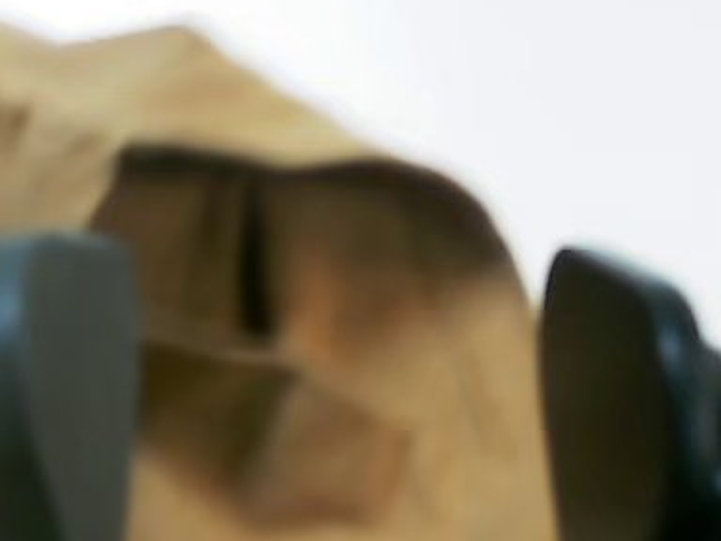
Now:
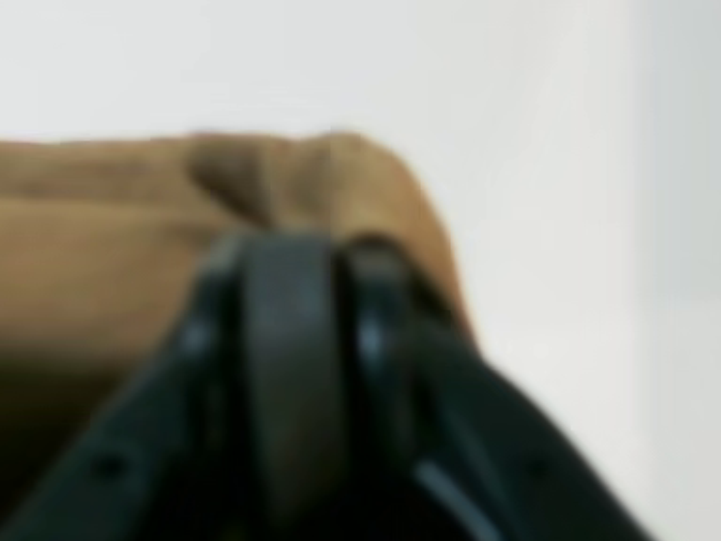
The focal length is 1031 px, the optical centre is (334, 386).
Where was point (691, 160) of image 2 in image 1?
out of view
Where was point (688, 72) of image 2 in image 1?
out of view
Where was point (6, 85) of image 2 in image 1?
out of view
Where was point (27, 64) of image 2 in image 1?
out of view
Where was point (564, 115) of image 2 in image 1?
out of view
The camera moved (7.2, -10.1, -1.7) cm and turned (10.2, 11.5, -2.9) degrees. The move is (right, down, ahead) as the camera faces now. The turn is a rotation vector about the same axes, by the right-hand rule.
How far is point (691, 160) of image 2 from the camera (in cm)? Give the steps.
In image 1: out of view, so can't triangulate
Estimated depth ≈ 35.4 cm
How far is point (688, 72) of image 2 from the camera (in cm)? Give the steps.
In image 1: out of view, so can't triangulate
Estimated depth ≈ 36.8 cm
